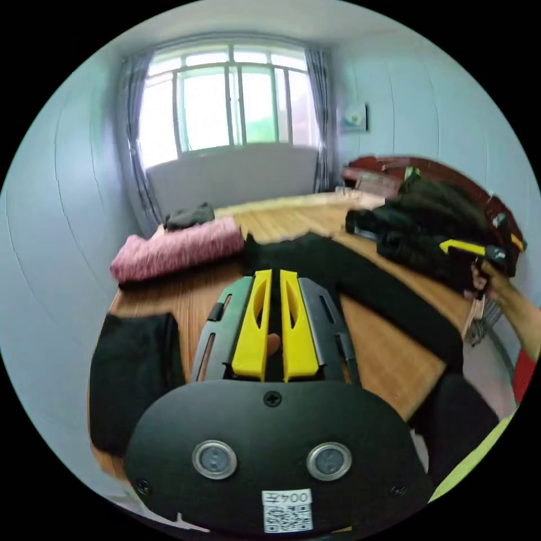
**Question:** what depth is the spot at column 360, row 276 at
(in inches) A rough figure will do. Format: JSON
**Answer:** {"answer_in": 20}

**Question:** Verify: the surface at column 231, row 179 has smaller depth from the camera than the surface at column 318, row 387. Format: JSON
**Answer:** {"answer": false}

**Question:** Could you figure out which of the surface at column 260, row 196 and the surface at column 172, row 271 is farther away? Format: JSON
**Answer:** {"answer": "surface at column 260, row 196"}

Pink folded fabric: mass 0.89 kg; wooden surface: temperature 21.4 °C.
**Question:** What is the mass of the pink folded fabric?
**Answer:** The pink folded fabric has a mass of 0.89 kg.

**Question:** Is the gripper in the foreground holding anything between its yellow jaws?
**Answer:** No, nothing appears to be held

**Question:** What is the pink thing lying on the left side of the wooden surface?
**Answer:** A folded, fuzzy-looking piece of fabric

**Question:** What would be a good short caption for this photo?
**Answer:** Sorting dark clothes by a bright window

